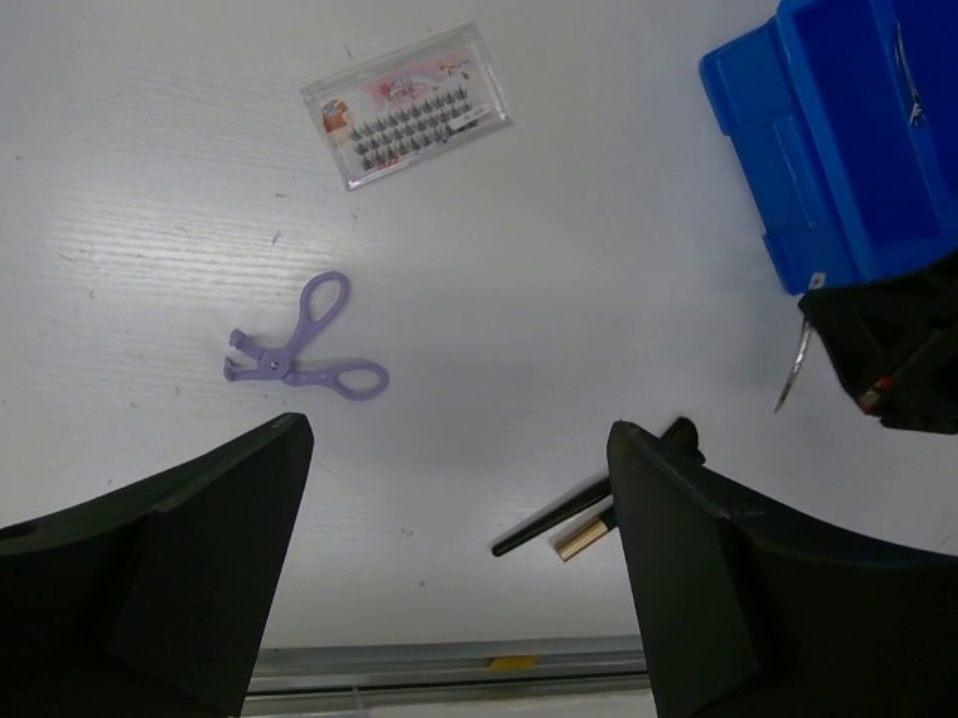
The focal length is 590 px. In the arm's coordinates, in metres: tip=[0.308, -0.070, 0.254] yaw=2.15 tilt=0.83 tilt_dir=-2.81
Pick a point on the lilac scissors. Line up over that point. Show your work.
Lilac scissors: at (274, 362)
Where the gripper would land: (375, 359)
Offset right in the picture ~ -0.063 m
Offset up in the picture ~ -0.001 m
Picture right, in the arm's axes = (cos(yaw), sin(yaw)) = (cos(2.15), sin(2.15)) = (-0.547, 0.837)
Picture up, in the arm's axes = (-sin(yaw), cos(yaw)) = (-0.837, -0.547)
Move = offset right * picture right + offset up * picture up = -0.063 * (-0.547, 0.837) + (-0.001) * (-0.837, -0.547) = (0.035, -0.052) m
New position = tip + move = (0.308, -0.070) + (0.035, -0.052) = (0.343, -0.122) m
Length of the move = sqrt(0.035**2 + (-0.052)**2) = 0.063 m
Already lined up (within 0.02 m)? 0.063 >= 0.02, so no
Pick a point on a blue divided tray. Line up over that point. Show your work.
Blue divided tray: at (846, 127)
Where the gripper would land: (375, 359)
Offset right in the picture ~ 0.341 m
Offset up in the picture ~ 0.167 m
Picture right, in the arm's axes = (cos(yaw), sin(yaw)) = (cos(2.15), sin(2.15)) = (-0.547, 0.837)
Picture up, in the arm's axes = (-sin(yaw), cos(yaw)) = (-0.837, -0.547)
Move = offset right * picture right + offset up * picture up = 0.341 * (-0.547, 0.837) + 0.167 * (-0.837, -0.547) = (-0.326, 0.194) m
New position = tip + move = (0.308, -0.070) + (-0.326, 0.194) = (-0.018, 0.124) m
Length of the move = sqrt((-0.326)**2 + 0.194**2) = 0.379 m
Already lined up (within 0.02 m)? 0.379 >= 0.02, so no
